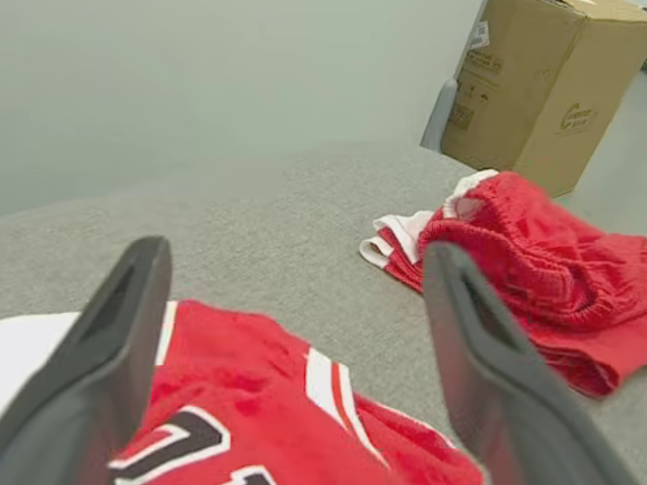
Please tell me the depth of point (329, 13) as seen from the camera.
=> Its depth is about 0.798 m.
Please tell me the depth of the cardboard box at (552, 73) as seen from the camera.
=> Its depth is about 1.047 m.
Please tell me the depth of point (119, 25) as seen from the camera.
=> Its depth is about 0.594 m.
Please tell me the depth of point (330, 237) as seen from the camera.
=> Its depth is about 0.345 m.
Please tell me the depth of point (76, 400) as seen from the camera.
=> Its depth is about 0.077 m.
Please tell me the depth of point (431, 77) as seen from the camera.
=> Its depth is about 1.068 m.
